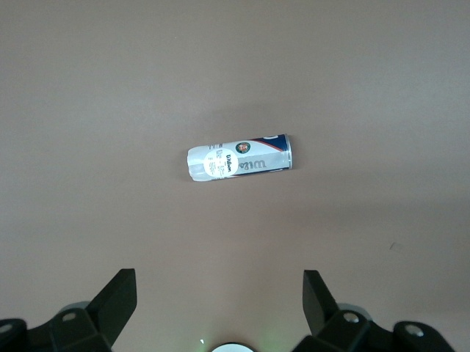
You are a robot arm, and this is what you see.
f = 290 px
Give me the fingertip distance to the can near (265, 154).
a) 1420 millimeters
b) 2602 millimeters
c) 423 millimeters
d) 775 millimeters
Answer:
c)
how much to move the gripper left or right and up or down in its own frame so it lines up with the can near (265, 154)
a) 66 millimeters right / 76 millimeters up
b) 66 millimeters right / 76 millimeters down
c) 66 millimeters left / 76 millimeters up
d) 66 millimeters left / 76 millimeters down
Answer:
a)
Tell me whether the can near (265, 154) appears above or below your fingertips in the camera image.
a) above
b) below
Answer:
a)
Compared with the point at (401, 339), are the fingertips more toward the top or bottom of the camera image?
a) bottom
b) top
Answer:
b)
